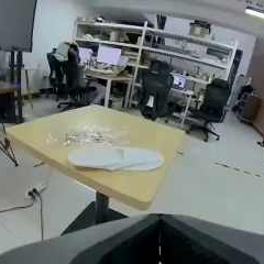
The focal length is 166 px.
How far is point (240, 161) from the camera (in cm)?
250.6
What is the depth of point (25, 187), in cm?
111.8
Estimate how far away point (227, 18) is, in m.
3.12
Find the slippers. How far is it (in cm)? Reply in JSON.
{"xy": [116, 156], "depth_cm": 48.7}
